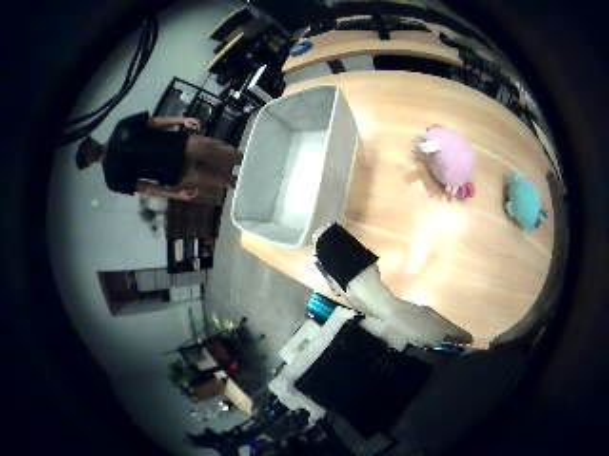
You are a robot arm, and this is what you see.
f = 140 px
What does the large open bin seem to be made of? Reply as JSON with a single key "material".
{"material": "plastic"}
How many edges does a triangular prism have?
Nine edges
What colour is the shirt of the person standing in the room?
Black or very dark
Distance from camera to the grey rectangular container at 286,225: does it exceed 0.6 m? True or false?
false
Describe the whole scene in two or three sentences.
A fisheye view shows a light wooden table with an open, empty bin and two soft-looking toys, one pink and one teal. A person in a dark top stands beyond the table, appearing sideways in the picture. Part of a robot or gripper shows near the bottom, and the room behind holds shelves, equipment and what looks like a plant.
